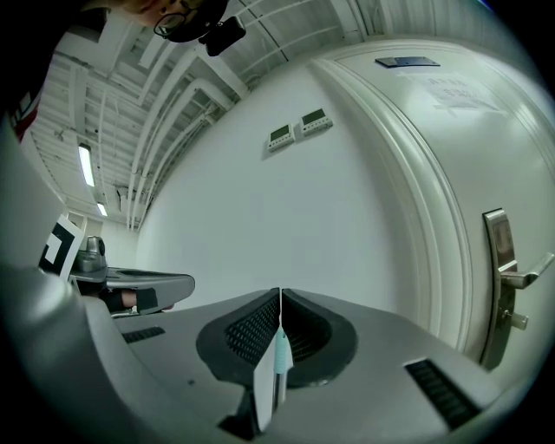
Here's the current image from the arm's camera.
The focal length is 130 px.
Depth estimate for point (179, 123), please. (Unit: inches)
42.8 in.
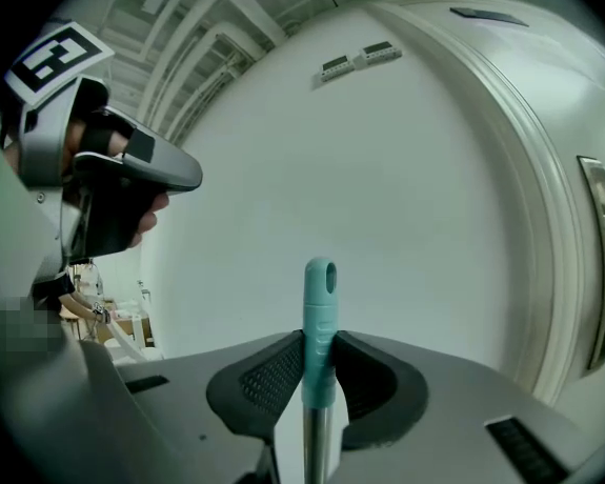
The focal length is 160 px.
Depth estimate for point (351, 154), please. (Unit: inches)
9.0 in.
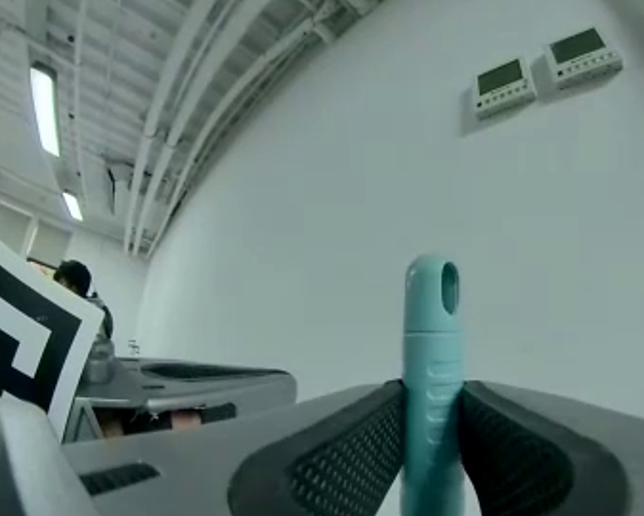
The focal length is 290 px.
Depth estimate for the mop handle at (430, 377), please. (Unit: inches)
3.7 in.
